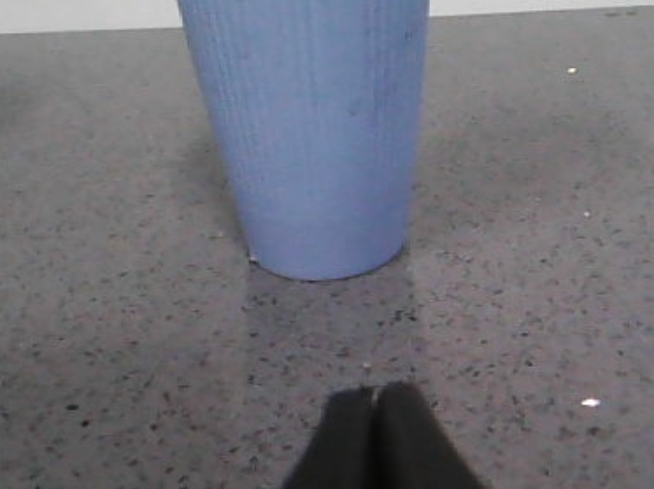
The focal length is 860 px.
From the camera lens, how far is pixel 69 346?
0.264 meters

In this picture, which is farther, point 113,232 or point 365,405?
point 113,232

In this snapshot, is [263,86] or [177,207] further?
[177,207]

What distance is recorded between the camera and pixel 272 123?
9.67 inches

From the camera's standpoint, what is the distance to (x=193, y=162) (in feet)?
1.247

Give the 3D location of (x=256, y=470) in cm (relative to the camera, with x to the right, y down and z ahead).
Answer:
(-1.7, 5.5, 21.1)

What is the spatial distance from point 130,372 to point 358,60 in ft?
0.358

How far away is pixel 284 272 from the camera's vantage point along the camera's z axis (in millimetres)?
284

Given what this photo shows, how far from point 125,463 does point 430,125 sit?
232 mm

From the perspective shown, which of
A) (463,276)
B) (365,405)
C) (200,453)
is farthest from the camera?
(463,276)

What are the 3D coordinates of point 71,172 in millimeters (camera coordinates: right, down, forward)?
(-110, -31, 379)

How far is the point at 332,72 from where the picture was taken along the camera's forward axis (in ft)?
0.776

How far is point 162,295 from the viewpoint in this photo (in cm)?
28.4

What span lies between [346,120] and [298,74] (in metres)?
0.020

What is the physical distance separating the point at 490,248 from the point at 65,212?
6.55 inches

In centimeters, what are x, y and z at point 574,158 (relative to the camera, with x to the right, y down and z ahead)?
(10.3, -3.6, 35.3)

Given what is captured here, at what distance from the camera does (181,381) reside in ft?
0.802

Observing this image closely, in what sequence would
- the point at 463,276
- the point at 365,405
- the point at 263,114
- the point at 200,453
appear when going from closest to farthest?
the point at 365,405 < the point at 200,453 < the point at 263,114 < the point at 463,276

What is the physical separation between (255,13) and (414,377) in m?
0.107

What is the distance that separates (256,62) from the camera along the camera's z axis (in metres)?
0.235

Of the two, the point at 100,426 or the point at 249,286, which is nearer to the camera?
the point at 100,426

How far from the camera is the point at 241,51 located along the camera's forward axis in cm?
23.6

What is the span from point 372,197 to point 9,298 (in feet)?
0.409
